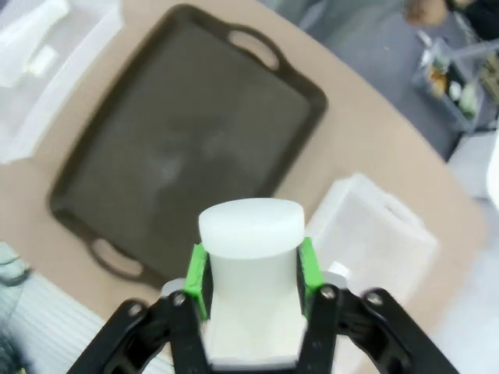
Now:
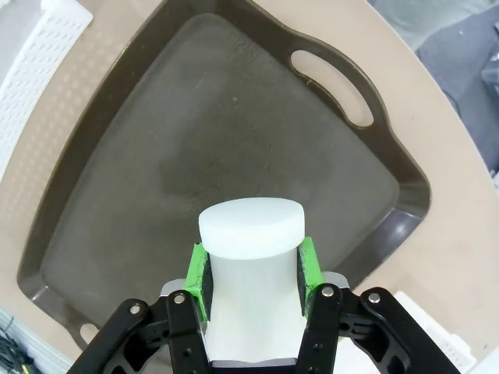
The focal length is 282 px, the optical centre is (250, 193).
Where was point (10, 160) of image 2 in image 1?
[57, 111]
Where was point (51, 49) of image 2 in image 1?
[104, 36]
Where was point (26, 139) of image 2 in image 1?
[73, 95]
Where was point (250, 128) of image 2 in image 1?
[213, 74]
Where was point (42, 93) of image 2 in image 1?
[89, 66]
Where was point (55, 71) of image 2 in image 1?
[99, 54]
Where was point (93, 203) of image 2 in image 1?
[119, 128]
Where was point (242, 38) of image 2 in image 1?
[205, 32]
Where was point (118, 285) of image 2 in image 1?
[129, 191]
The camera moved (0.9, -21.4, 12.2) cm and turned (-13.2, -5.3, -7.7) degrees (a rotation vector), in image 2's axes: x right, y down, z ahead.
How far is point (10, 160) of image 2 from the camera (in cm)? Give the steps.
Same point in image 1: (57, 111)
Lens distortion: too large to triangulate
Depth by eye ≈ 22.0 cm
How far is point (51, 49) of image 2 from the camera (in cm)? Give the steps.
Same point in image 1: (104, 36)
Lens distortion: too large to triangulate
Depth by eye ≈ 16.3 cm
